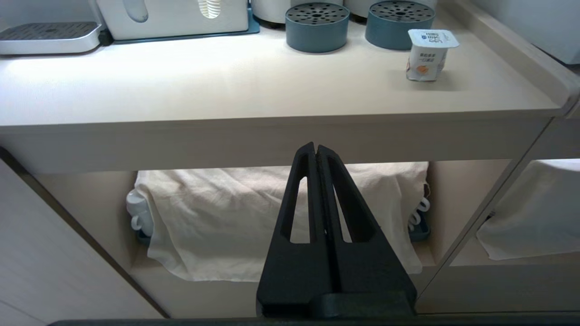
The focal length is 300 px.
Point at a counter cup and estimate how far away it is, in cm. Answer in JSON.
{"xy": [429, 54], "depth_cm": 42.8}
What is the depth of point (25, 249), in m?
0.637
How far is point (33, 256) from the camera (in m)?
0.660
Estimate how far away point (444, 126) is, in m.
0.419
